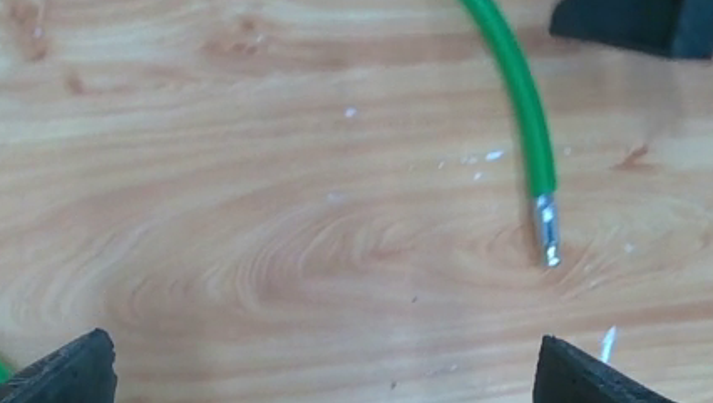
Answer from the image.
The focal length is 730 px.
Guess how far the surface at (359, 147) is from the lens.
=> about 32.5 cm
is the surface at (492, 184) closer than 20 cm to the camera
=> no
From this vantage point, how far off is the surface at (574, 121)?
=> about 35.7 cm
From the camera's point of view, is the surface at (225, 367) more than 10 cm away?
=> yes
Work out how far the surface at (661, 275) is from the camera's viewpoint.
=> about 35.0 cm
